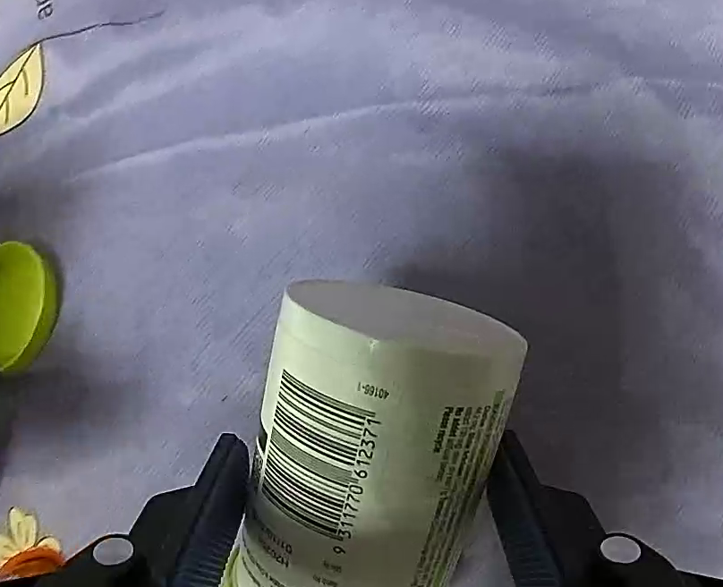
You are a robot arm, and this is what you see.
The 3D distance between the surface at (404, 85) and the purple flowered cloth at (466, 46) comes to 2.9 cm.
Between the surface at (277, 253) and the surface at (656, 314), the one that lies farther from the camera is the surface at (277, 253).
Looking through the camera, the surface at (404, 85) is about 19.1 cm away.
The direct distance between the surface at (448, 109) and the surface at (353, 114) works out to 3.4 cm.
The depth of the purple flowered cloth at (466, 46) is 18.9 cm.
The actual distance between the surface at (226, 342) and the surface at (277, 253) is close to 3.4 cm.
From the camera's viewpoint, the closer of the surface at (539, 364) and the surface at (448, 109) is the surface at (539, 364).
